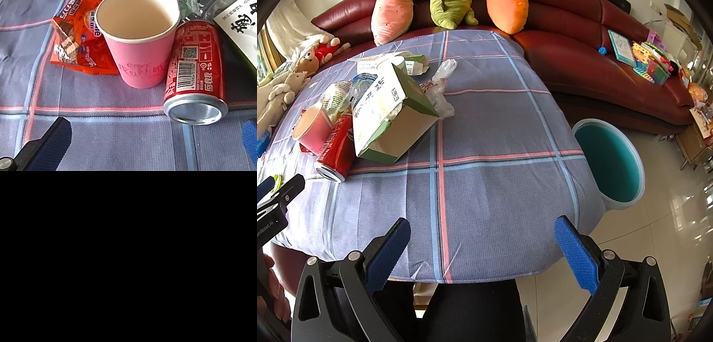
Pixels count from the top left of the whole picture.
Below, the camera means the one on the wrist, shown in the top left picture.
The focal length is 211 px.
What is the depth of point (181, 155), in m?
0.178
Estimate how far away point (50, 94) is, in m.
0.214
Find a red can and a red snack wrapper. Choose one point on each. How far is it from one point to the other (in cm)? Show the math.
Red can: at (196, 73), depth ≈ 17.4 cm
Red snack wrapper: at (75, 35), depth ≈ 19.5 cm
Difference across the image ≈ 11.8 cm
Depth difference = 19.5 - 17.4 = 2.1 cm
Total distance = √(difference across the image² + depth difference²) = √(11.8² + 2.1²) = 12.0 cm
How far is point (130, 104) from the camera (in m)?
0.210
